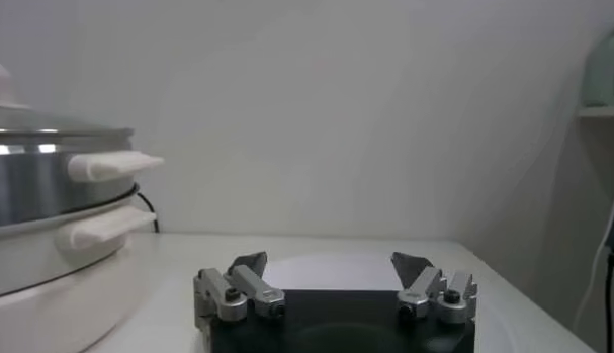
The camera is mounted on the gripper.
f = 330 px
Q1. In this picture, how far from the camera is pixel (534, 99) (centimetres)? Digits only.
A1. 65.9

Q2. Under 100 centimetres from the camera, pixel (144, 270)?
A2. yep

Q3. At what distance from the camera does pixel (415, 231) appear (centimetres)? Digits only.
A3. 70.2

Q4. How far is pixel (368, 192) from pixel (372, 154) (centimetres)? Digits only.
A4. 8.0

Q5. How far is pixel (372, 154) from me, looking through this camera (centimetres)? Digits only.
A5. 67.3

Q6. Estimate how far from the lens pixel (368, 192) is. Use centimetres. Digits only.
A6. 68.7

